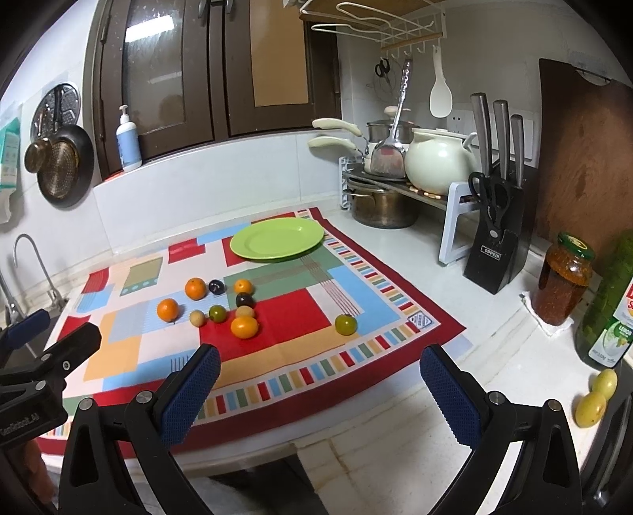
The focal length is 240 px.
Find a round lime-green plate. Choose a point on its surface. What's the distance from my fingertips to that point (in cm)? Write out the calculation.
Where the fingertips would meet: at (322, 339), depth ~ 12.9 cm
Round lime-green plate: at (275, 238), depth ~ 58.0 cm
Forward = object depth - fingertip depth = 58.0 - 12.9 = 45.1 cm
Right of the fingertips ~ -10.8 cm
Down from the fingertips ~ -11.8 cm
Distance = sqrt(forward**2 + right**2 + down**2) = sqrt(45.1**2 + (-10.8)**2 + (-11.8)**2) = 47.9 cm
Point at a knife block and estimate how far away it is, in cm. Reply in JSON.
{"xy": [493, 263], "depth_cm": 34.8}
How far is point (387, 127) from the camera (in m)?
0.502
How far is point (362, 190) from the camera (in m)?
0.576
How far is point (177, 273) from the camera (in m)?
0.478
